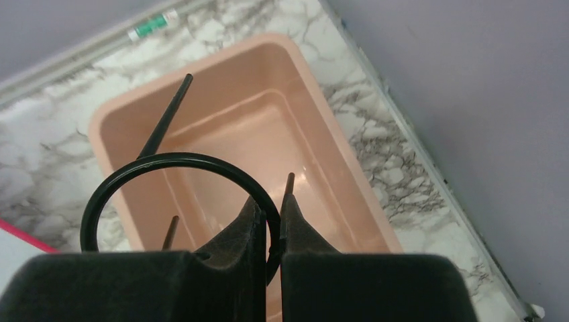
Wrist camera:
[request] How far back from the lens is the pink bin at (x=222, y=87) in m? Leave out the unit.
[reply] 0.324
[request] What's the z-distance of the point at (x=219, y=239) from the camera in m? Leave out the unit.
[reply] 0.086
[request] Judging from the image, how far is the point at (x=168, y=29) from the pink bin at (x=222, y=87) in m? Leave out the unit.
[reply] 0.195
[request] Would the point at (x=313, y=29) be more than 0.3 m from the camera in this shot?
[reply] Yes
[request] Which has the larger depth value, the point at (x=462, y=88) or the point at (x=228, y=181)?
[reply] point at (x=228, y=181)
[request] Can you tell how far the point at (x=249, y=137) is from the camera in m? Leave out the unit.
[reply] 0.410
[request] Which has more distance from the camera: the point at (x=63, y=302) or the point at (x=168, y=29)?
[reply] point at (x=168, y=29)
